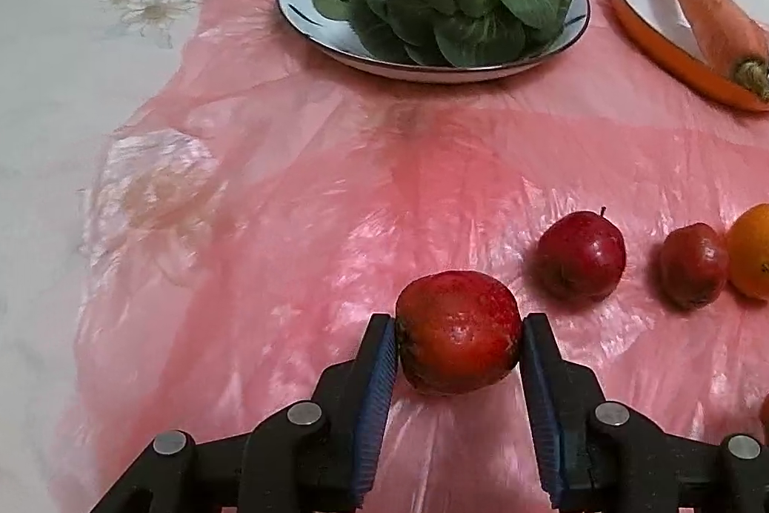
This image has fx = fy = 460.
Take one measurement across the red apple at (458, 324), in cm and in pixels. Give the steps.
True span ≈ 3.4 cm
Edge pixels: (451, 271), (467, 392)
Apparent span = √((467 - 451)² + (392 - 271)²) = 122 px
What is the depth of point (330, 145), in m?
0.186
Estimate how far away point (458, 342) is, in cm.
11.2
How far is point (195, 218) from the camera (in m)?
0.150
